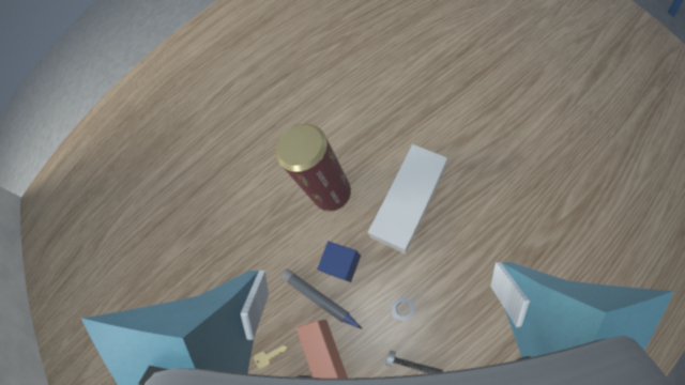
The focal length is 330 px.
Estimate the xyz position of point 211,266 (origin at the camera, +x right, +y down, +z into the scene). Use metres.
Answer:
(-0.186, 0.106, 0.435)

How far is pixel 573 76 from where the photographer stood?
42.0cm

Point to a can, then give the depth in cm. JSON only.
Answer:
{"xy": [314, 166], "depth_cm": 30.7}

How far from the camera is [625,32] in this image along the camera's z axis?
1.400 feet

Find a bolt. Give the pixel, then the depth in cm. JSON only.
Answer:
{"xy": [410, 364], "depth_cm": 32.7}

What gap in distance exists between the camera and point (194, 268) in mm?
439

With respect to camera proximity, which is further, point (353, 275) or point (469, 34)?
point (469, 34)

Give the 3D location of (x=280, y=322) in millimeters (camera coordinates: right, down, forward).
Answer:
(-77, 164, 387)

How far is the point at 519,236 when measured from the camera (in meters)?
0.362

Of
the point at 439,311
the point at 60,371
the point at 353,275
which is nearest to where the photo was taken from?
the point at 439,311

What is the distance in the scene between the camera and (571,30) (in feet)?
1.482

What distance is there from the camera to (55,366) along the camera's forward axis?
0.430m

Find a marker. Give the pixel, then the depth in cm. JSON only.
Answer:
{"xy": [319, 298], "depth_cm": 37.4}

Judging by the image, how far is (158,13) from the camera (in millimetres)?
1992

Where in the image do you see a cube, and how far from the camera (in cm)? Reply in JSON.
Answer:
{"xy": [339, 261], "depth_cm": 36.4}

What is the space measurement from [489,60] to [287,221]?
39.8 cm

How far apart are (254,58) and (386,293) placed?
473 millimetres

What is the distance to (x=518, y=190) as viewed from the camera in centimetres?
38.2

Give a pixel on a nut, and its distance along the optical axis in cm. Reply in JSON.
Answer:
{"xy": [395, 308], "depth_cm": 35.3}

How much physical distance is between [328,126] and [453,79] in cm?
20.4

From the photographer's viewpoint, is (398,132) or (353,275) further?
(398,132)

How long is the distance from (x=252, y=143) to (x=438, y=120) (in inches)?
11.06

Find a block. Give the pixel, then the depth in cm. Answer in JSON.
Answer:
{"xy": [321, 350], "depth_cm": 32.7}
